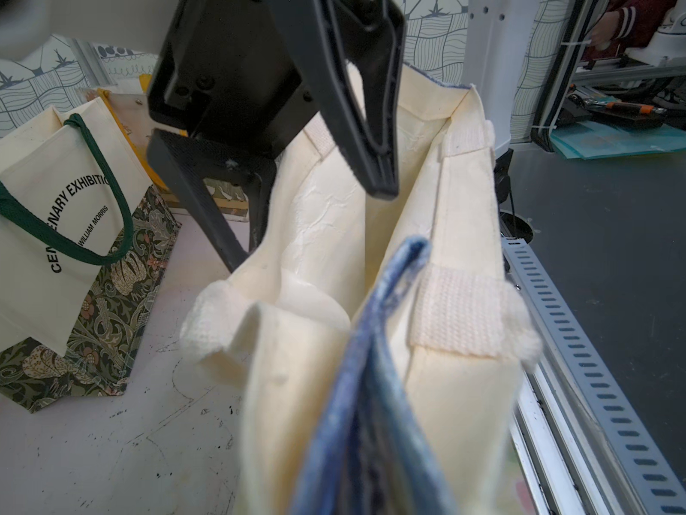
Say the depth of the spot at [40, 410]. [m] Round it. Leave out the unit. 0.34
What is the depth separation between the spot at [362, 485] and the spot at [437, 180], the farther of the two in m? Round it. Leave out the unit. 0.11
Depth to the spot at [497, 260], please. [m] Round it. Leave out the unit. 0.13
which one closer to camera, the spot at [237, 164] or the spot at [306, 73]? spot at [306, 73]
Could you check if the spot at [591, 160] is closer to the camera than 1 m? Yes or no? Yes.
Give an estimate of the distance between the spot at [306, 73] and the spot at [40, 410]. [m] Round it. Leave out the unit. 0.51
